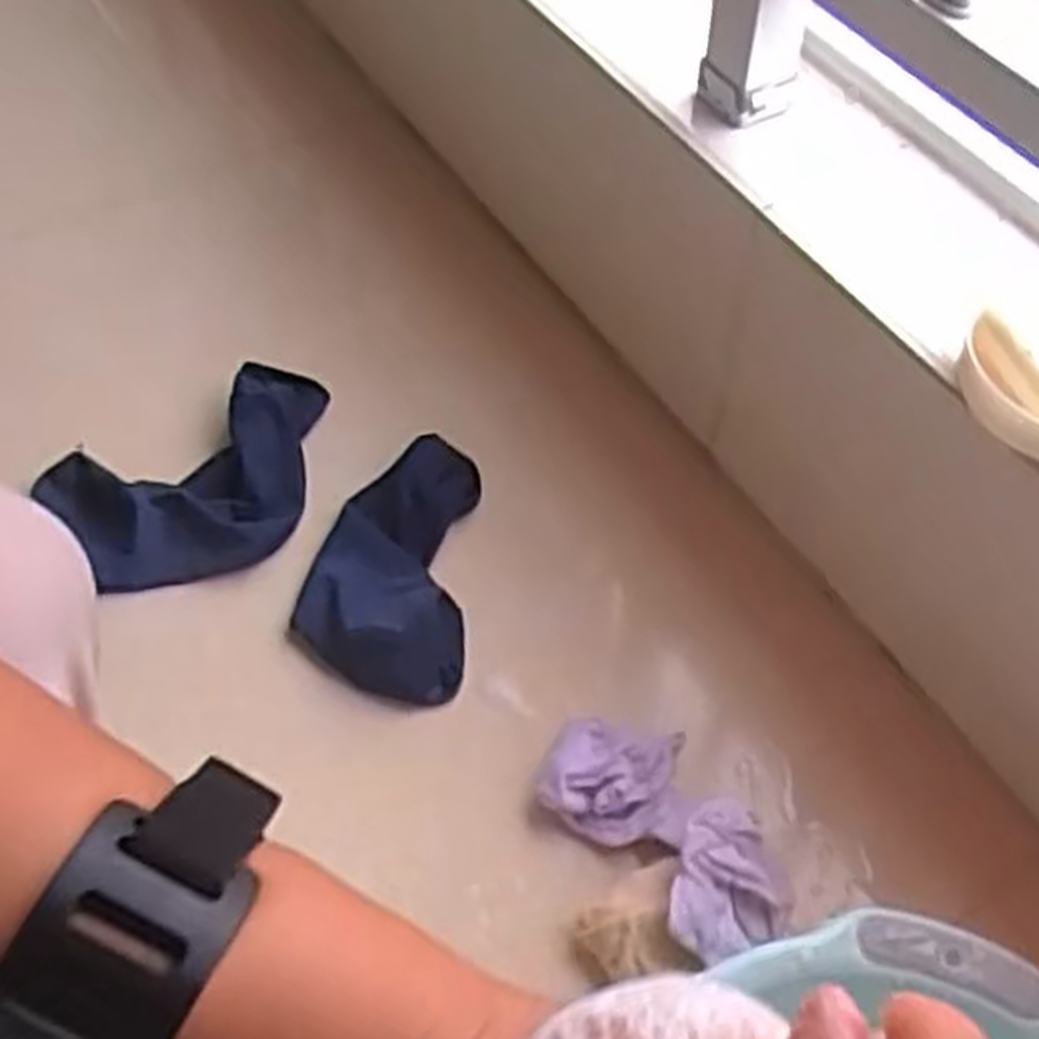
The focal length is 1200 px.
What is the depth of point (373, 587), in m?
0.735
